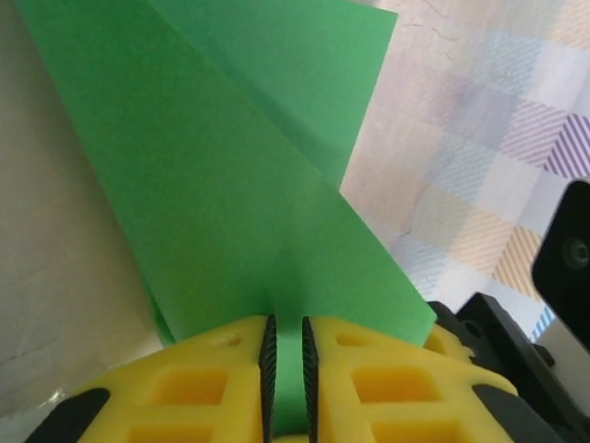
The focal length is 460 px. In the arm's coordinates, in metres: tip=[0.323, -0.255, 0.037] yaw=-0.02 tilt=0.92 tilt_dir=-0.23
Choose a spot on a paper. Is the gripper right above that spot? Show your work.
Paper: at (233, 153)
Going straight down, the gripper lands at: (285, 336)
Error right in the picture ~ 0.000 m
Error up in the picture ~ 0.040 m
Picture right, in the arm's axes = (cos(yaw), sin(yaw)) = (cos(-0.02), sin(-0.02)) = (1.000, -0.020)
Picture up, in the arm's axes = (-sin(yaw), cos(yaw)) = (0.020, 1.000)
Move = error right * picture right + error up * picture up = 0.000 * (1.000, -0.020) + 0.040 * (0.020, 1.000) = (0.001, 0.040) m
Target = tip + move = (0.323, -0.255) + (0.001, 0.040) = (0.324, -0.215) m
Length of the move = sqrt(0.001**2 + 0.040**2) = 0.040 m
Lined up (within 0.02 m)? 0.040 >= 0.02, so no
